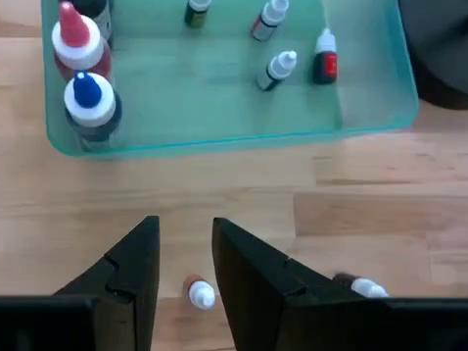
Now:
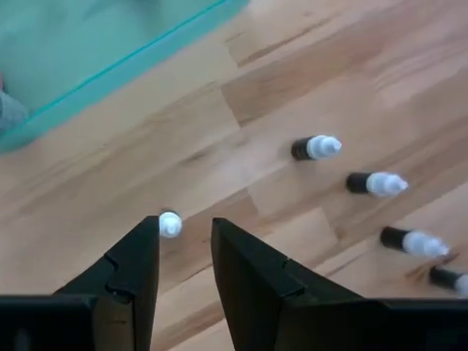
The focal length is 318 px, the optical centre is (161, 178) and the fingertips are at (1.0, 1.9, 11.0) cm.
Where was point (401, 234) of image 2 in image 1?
out of view
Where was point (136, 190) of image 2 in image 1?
[181, 245]
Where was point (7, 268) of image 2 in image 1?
[31, 261]
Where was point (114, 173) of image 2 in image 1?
[170, 222]
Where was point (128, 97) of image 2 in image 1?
[213, 165]
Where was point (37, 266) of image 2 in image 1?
[59, 272]
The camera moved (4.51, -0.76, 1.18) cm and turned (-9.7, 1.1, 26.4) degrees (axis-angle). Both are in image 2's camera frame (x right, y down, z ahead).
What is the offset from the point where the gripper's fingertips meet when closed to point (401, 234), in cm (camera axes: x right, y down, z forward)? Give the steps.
Same point in image 1: out of view, so can't triangulate
Depth by eye ~ 25.1 cm
Right of the camera ~ 19.2 cm
Down from the camera ~ 4.5 cm
Offset = (right, down, depth) - fingertips = (19.2, 4.5, 25.1) - (1.0, 1.9, 11.0) = (18.2, 2.6, 14.1) cm
Would closing now pinch that exact spot? no
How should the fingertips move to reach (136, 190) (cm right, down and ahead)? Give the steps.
Same point in image 1: (181, 245)
Lens distortion: small
Corrected for the turn = (181, 245) rotated by (9.7, -1.1, -26.4) degrees = (190, 178)
Disparity in x = 190 - 136 = 54 px
Pixels from centre = 190 - 161 = 29 px
Depth = (focal length * move right - pixels from centre * move ahead) / disparity = (318 * 4.51 - 29 * 1.18) / 54 = (1434.18 - 34.22) / 54 = 1399.96 / 54 = 25.9 cm
Right of the camera = (x - centre x) * depth / focal length = (136 - 161) * 25.9 / 318 = -2.0 cm
Down from the camera = (y - centre y) * depth / focal length = (190 - 178) * 25.9 / 318 = 1.0 cm
Offset = (right, down, depth) - fingertips = (-2.0, 1.0, 25.9) - (1.0, 1.9, 11.0) = (-3.0, -0.9, 14.9) cm
Would closing now pinch that exact spot? no
